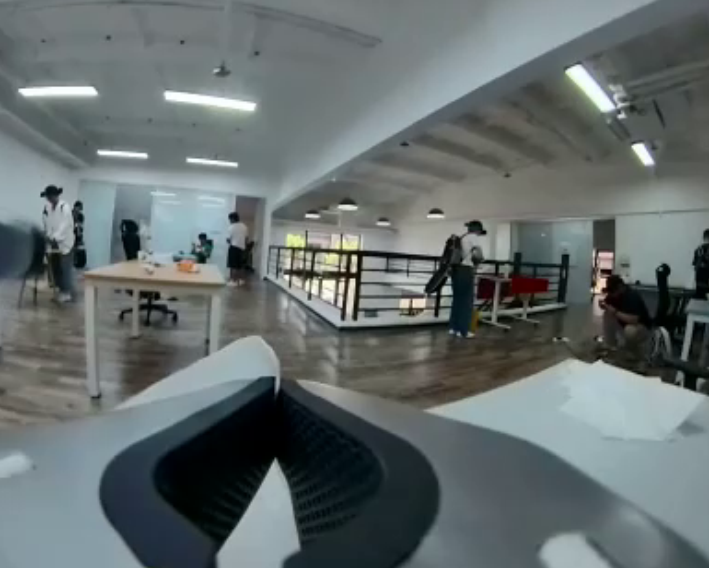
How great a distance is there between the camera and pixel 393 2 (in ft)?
6.257

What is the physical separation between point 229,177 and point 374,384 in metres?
4.989

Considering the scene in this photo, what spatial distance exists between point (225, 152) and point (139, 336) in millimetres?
4517

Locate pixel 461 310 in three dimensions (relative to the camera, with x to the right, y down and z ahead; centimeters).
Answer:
(135.9, 35.1, 360.4)

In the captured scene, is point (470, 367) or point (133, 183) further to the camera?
point (133, 183)

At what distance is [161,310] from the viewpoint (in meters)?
2.765

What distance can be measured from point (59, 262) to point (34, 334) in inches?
59.26

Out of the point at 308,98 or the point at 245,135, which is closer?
the point at 308,98

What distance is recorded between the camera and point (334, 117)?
11.817ft

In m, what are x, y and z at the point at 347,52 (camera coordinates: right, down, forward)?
(0.049, -2.852, 2.814)

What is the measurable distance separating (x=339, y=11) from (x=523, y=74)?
6.287 ft

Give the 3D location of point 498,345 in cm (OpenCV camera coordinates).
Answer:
(172.5, 75.2, 332.2)

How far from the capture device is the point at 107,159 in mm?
4015

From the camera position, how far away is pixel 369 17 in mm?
2114

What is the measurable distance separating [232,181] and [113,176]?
8.736 ft

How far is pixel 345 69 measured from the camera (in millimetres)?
3165

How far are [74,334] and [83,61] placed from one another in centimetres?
405.4

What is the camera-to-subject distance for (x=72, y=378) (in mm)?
1192

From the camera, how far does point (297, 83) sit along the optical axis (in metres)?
3.537

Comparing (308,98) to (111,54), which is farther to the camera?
(308,98)

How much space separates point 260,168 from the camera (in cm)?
532.7
